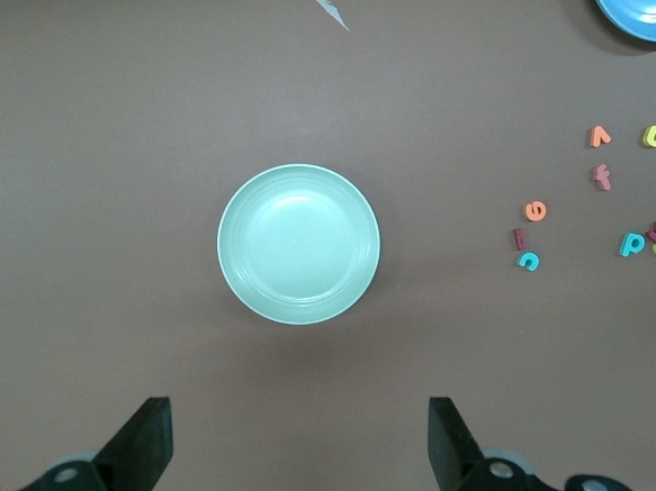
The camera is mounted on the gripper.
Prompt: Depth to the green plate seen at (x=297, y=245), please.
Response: Around 21.8 in.

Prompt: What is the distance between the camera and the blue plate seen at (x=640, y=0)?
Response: Around 20.6 in.

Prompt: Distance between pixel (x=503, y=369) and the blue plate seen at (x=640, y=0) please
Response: Around 19.3 in.

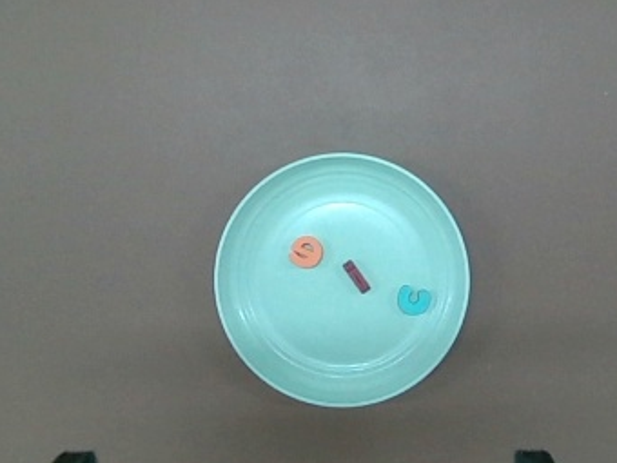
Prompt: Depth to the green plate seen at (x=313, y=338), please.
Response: Around 22.5 in.

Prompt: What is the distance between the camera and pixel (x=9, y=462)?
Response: Around 23.9 in.

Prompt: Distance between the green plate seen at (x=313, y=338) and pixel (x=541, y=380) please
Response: Around 7.4 in.

